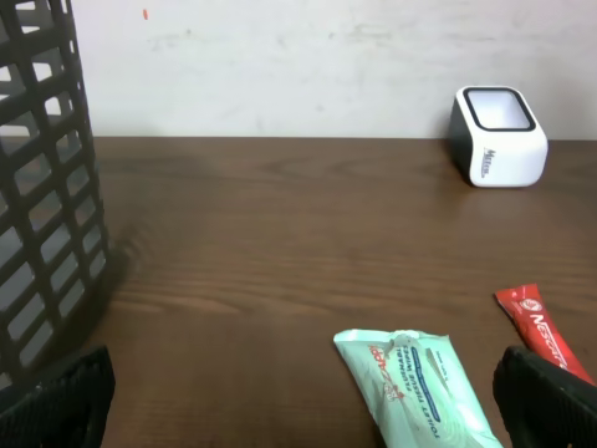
Comparing how far the point at (239,371) and the point at (131,147) are from the camera, the farther is the point at (131,147).
The point at (243,253) lies at roughly 381 mm from the camera.
The point at (321,21) lies at a distance from the point at (239,371) of about 442 mm.
Between the point at (331,423) and the point at (321,21), the greater distance from the camera belongs to the point at (321,21).
